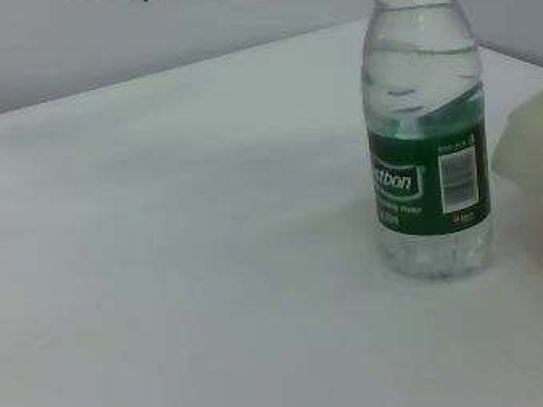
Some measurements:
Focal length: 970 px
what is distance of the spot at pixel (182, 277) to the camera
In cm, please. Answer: About 55.0 centimeters.
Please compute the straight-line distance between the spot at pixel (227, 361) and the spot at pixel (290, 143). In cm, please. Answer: It's about 26.9 centimeters.
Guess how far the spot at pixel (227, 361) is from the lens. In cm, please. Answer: It's 46.8 centimeters away.
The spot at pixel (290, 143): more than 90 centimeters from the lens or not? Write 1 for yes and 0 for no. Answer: 0
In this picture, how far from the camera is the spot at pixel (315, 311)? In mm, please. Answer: Approximately 496 millimeters.
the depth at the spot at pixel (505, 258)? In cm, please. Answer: Depth: 51.5 centimeters.
